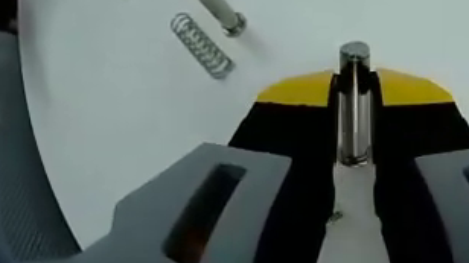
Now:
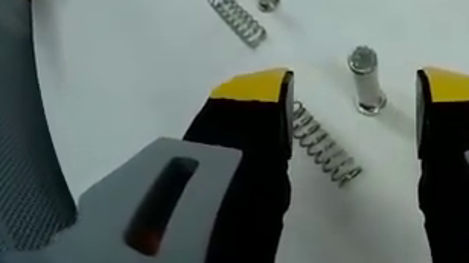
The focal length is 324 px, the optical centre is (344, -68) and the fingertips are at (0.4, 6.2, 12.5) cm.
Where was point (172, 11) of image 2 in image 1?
[142, 38]
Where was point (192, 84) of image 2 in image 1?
[164, 120]
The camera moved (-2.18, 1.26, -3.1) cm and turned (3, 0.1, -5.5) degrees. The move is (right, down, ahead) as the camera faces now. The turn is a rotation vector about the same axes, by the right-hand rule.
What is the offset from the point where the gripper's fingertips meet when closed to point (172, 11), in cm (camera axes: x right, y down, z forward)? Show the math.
In image 1: (142, 38)
Lens distortion: too large to triangulate
Estimated depth ~ 21.7 cm
Right of the camera ~ -13.1 cm
Down from the camera ~ 6.0 cm
From the fingertips = (right, down, depth) - fingertips = (-13.1, 6.0, 21.7) - (0.4, 6.2, 12.5) = (-13.5, -0.2, 9.2) cm
Between the fingers? no
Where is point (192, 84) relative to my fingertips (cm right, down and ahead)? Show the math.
In image 1: (164, 120)
Lens distortion: too large to triangulate
Estimated depth ~ 17.0 cm
Right of the camera ~ -9.5 cm
Down from the camera ~ 9.5 cm
From the fingertips = (right, down, depth) - fingertips = (-9.5, 9.5, 17.0) - (0.4, 6.2, 12.5) = (-9.9, 3.3, 4.5) cm
Between the fingers? no
